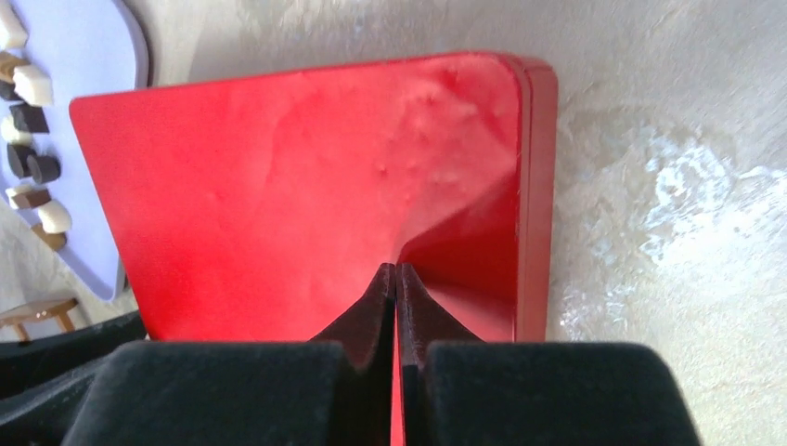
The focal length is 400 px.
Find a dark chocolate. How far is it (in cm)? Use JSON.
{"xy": [20, 152], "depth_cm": 38.4}
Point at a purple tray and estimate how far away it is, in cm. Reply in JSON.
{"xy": [85, 46], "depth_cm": 30.1}
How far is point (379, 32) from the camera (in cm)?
19.5
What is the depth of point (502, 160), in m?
0.12
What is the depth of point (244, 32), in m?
0.23
